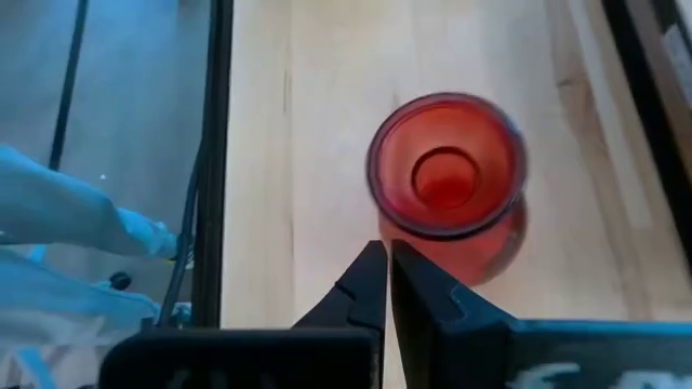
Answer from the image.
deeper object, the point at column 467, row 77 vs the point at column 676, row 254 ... the point at column 467, row 77
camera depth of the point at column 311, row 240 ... 21.3 cm
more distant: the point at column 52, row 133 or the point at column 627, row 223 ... the point at column 52, row 133
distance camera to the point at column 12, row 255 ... 65.3 cm
